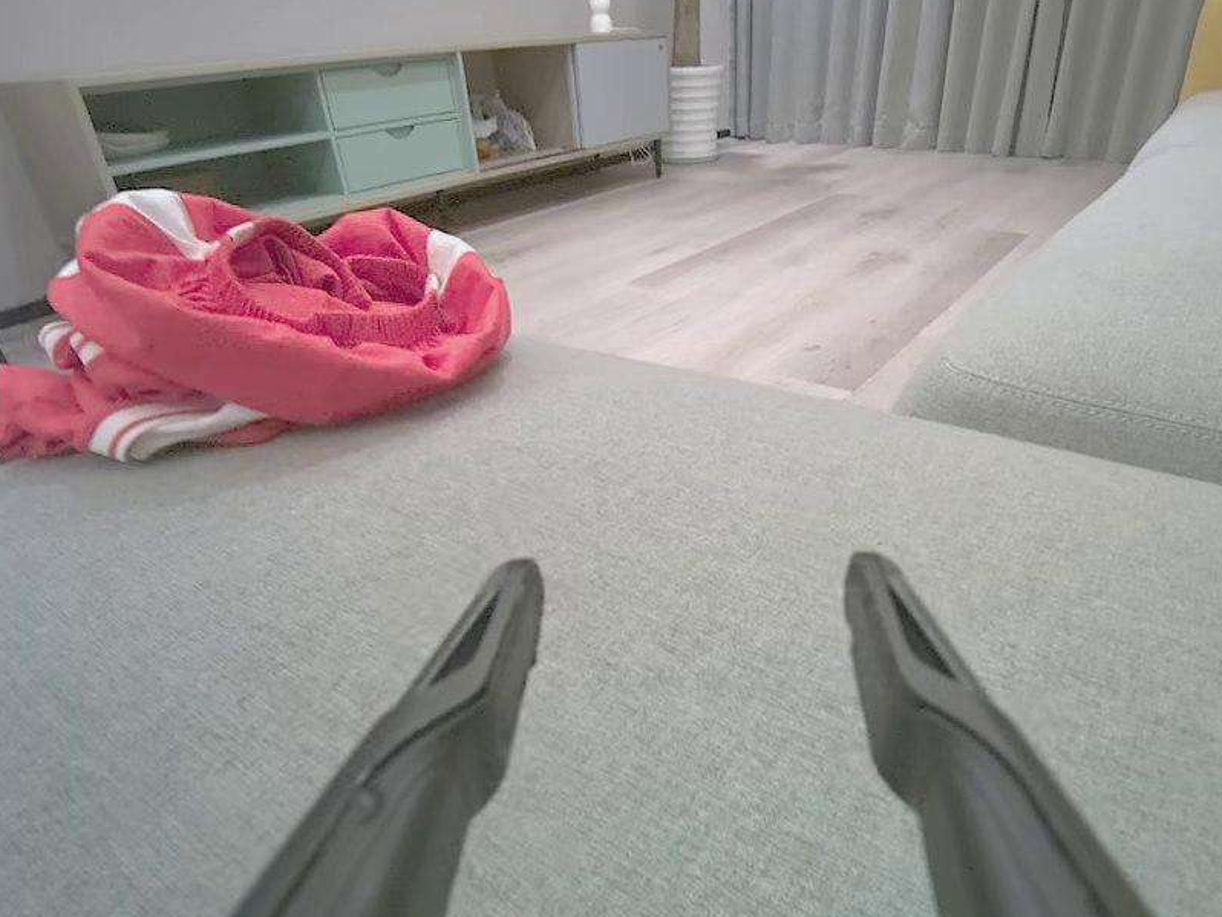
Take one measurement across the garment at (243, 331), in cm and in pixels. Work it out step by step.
Actual size ≈ 11.7 cm
Edges: (241, 443), (247, 212)
Apparent size = √((247 − 241)² + (443 − 212)²) = 231 px
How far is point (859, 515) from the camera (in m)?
0.28
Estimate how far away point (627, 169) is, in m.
3.18
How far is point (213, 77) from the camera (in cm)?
168.7
